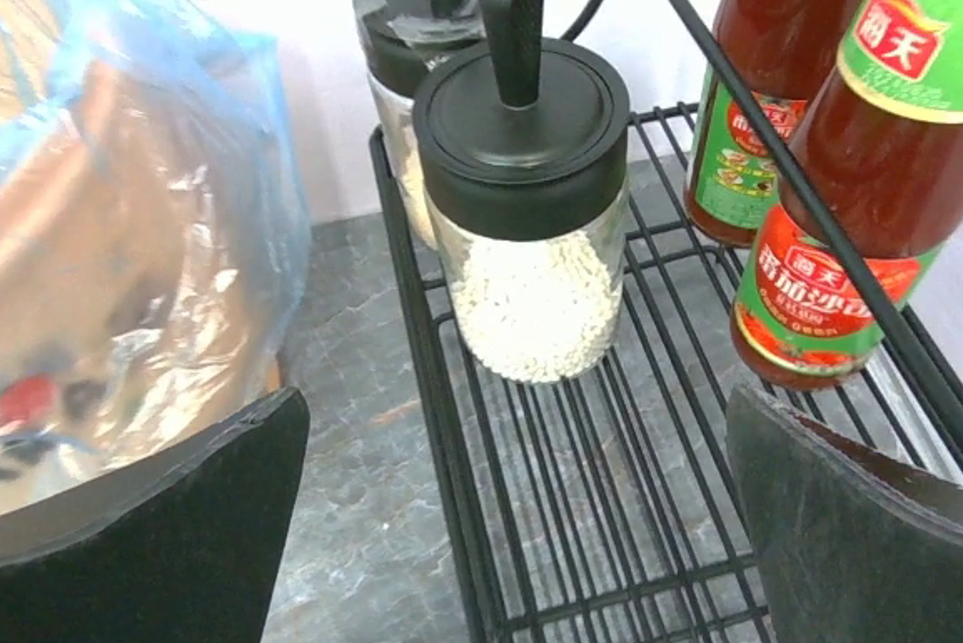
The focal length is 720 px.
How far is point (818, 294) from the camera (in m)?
0.219
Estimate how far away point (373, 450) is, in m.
0.422
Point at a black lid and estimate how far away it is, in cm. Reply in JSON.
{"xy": [521, 104], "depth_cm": 19.8}
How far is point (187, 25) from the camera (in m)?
0.277
